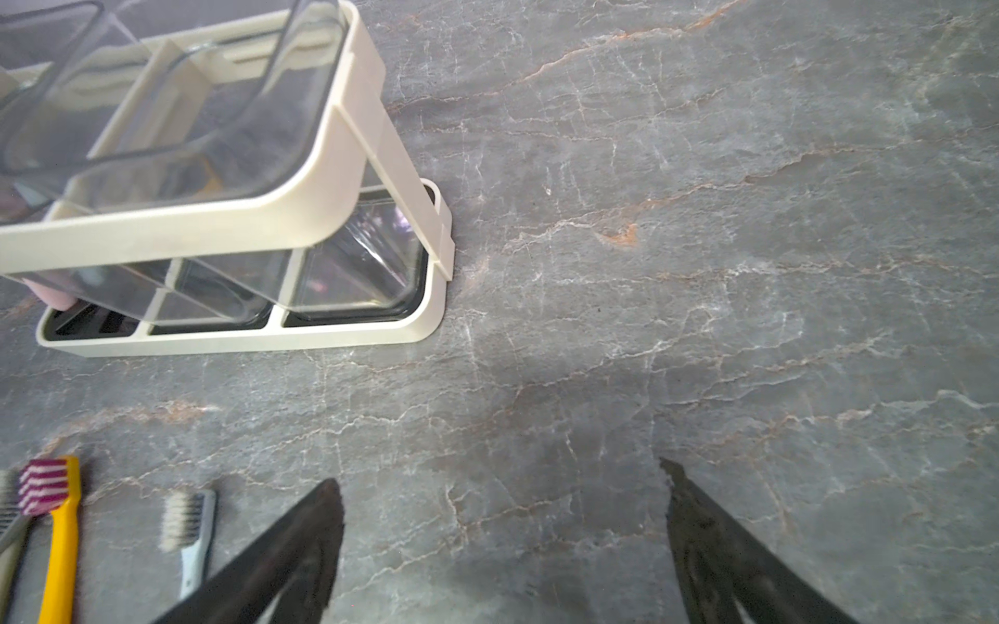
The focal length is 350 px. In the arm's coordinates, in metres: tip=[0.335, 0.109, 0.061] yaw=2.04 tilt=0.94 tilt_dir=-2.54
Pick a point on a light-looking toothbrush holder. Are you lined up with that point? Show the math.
Light-looking toothbrush holder: at (188, 230)
Going straight down, the gripper lands at: (526, 498)
Gap right in the picture: about -0.076 m
Gap up in the picture: about 0.059 m
Picture right, in the arm's axes = (cos(yaw), sin(yaw)) = (cos(2.04), sin(2.04)) = (-0.452, 0.892)
Picture up, in the arm's axes = (-sin(yaw), cos(yaw)) = (-0.892, -0.452)
Move = gap right * picture right + gap up * picture up = -0.076 * (-0.452, 0.892) + 0.059 * (-0.892, -0.452) = (-0.018, -0.094) m
Target = tip + move = (0.335, 0.109) + (-0.018, -0.094) = (0.317, 0.015) m
Distance to move = sqrt((-0.018)^2 + (-0.094)^2) = 0.096 m
Lined up (within 0.02 m)? 0.096 >= 0.02, so no
